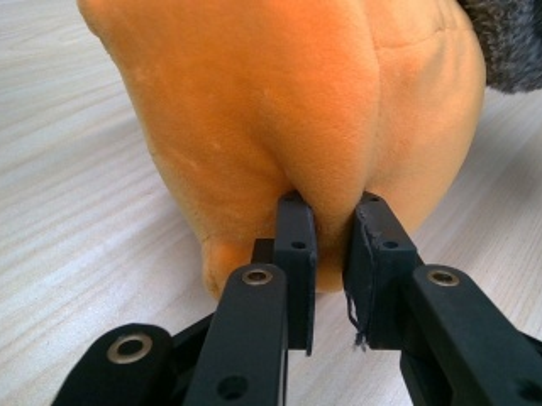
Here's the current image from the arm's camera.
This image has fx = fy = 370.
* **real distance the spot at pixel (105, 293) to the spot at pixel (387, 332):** 103 mm.
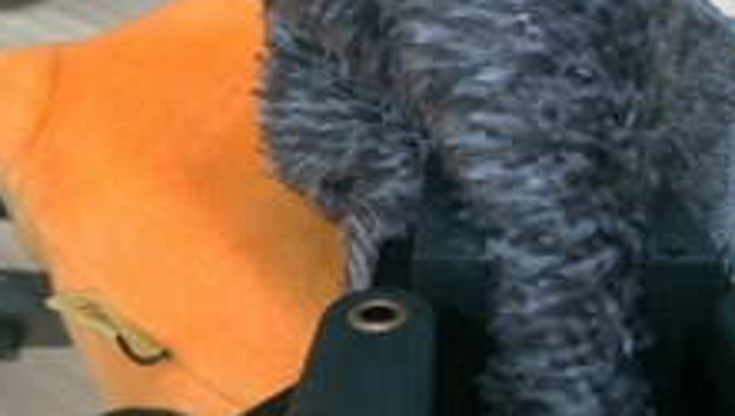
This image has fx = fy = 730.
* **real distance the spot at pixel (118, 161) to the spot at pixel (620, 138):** 101 mm.
